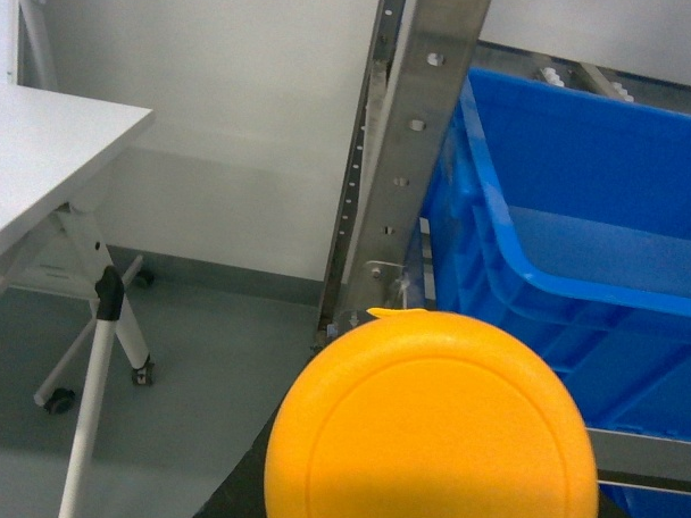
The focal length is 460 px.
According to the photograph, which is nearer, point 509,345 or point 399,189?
point 509,345

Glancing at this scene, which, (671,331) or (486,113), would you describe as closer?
(671,331)

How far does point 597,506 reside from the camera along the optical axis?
61 mm

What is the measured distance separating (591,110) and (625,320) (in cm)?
31.9

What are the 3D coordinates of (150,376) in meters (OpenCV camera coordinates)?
(-0.496, 0.302, 1.166)

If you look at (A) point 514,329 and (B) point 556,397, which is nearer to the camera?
(B) point 556,397

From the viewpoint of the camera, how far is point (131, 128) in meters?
0.746

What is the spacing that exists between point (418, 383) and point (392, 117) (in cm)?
31.1

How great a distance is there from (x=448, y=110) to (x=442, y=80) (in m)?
0.023

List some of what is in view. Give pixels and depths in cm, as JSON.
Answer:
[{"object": "blue box", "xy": [590, 212], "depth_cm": 59.2}]

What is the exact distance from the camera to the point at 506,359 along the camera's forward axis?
0.064m

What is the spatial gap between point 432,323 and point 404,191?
0.325m

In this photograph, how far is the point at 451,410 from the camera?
59 millimetres

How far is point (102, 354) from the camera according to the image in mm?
844

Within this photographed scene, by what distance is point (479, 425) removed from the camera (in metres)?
0.058

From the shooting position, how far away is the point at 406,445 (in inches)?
2.47

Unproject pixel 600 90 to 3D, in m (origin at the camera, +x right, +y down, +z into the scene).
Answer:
(0.507, -0.336, 0.920)

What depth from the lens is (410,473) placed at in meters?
0.069
